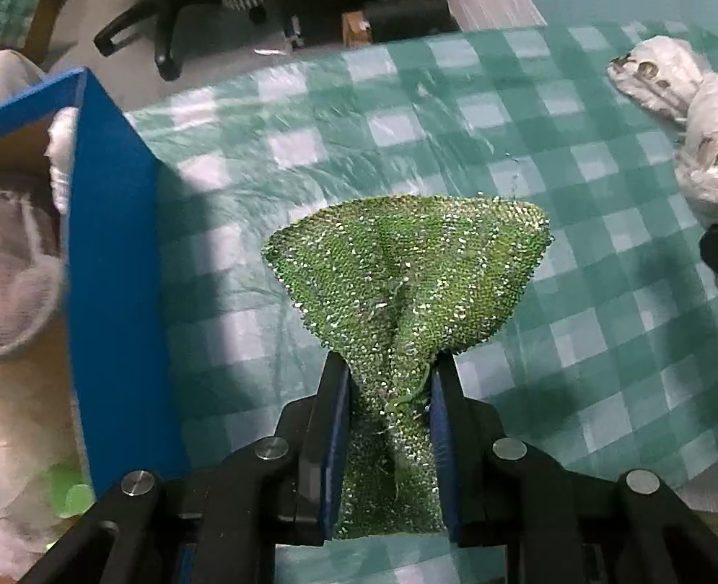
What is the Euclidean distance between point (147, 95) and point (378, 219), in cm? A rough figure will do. Somewhere around 134 cm.
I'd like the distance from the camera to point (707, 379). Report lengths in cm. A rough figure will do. About 25 cm from the camera.
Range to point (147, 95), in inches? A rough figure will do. The camera is 45 in from point (147, 95).
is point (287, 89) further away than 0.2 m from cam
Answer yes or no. yes
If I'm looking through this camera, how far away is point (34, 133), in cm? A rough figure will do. Its depth is about 22 cm.
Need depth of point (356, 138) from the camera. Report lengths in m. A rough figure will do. I'd say 0.30 m.
